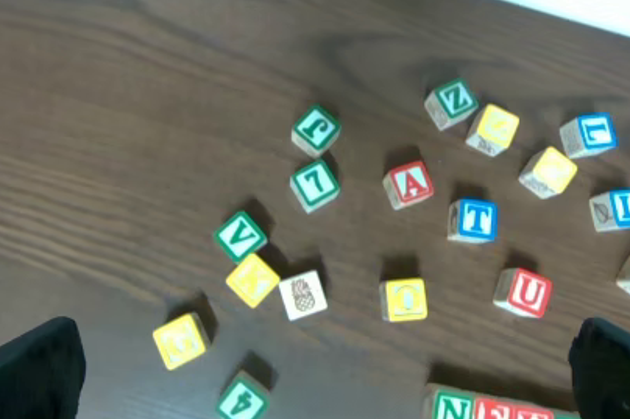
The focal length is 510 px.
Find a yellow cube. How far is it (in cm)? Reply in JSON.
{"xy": [251, 279], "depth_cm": 38.2}
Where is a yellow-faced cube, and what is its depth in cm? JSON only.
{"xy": [180, 337], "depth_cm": 36.8}
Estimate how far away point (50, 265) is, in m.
0.402
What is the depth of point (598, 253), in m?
0.439
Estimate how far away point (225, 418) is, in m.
0.358
